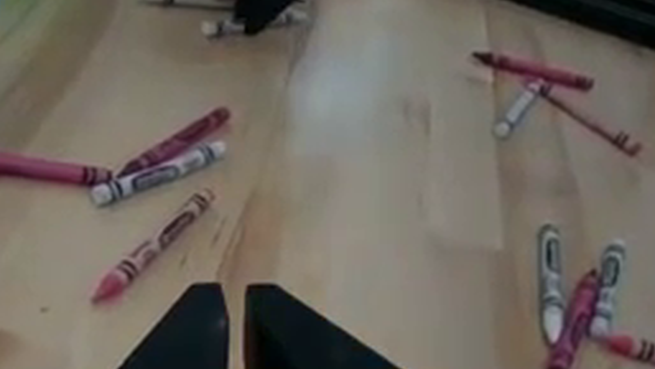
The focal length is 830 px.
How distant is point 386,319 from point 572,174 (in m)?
0.21

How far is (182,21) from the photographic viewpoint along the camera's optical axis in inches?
20.69

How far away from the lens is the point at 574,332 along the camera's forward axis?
16.31 inches

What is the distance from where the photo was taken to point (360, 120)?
0.50 meters

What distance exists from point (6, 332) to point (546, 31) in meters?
0.54

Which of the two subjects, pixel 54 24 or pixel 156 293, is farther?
pixel 54 24

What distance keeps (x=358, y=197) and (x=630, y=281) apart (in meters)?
0.15

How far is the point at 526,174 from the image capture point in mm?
521

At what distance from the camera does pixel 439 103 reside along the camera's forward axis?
21.84 inches

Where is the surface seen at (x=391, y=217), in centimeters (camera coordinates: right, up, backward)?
(3.0, -1.7, -43.9)

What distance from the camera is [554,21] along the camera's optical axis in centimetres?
73.5

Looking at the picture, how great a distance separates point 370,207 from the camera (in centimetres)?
43.9

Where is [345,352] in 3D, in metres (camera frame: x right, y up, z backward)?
(0.001, -0.017, -0.084)

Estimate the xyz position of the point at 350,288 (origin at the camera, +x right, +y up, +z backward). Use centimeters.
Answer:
(0.9, -4.8, -38.6)

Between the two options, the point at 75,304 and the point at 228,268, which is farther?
the point at 228,268

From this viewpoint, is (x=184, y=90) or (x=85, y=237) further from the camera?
(x=184, y=90)

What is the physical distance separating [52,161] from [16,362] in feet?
0.37

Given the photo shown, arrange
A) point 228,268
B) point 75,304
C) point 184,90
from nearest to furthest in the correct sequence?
point 75,304 → point 228,268 → point 184,90

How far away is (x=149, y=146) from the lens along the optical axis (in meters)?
0.41

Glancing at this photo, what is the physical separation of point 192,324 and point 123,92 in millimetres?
373

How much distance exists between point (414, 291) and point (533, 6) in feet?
1.38

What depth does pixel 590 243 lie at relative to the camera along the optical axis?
48.4 centimetres

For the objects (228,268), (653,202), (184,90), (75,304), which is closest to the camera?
(75,304)
